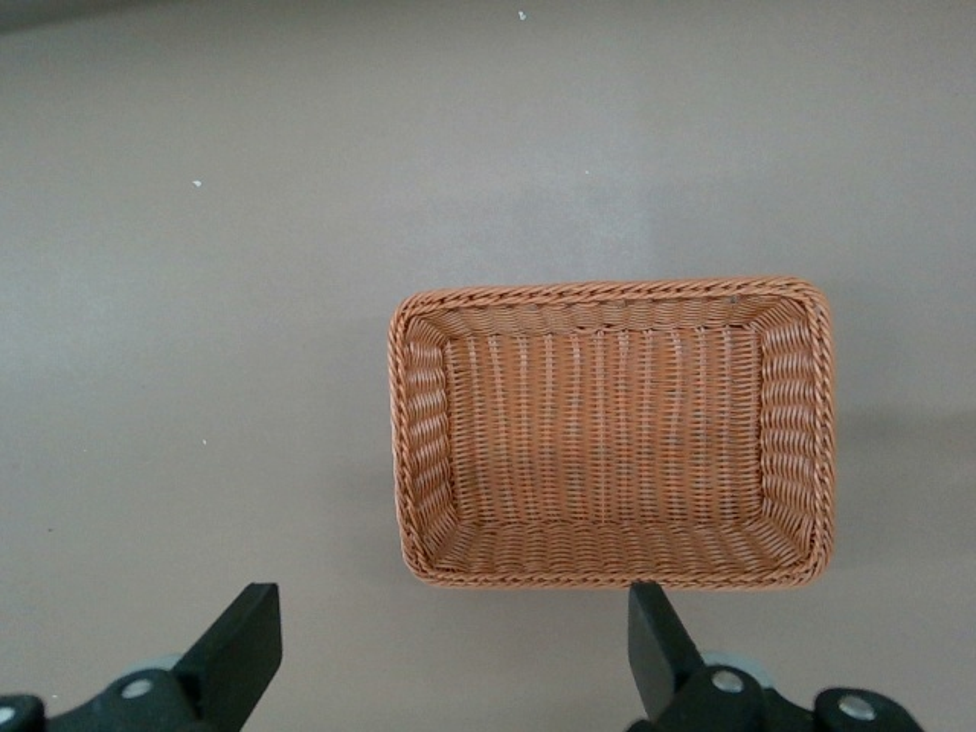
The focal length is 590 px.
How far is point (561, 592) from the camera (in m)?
0.534
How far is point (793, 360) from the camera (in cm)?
46.4
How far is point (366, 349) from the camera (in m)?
0.538
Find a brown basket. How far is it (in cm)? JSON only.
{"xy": [610, 427], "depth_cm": 51.6}
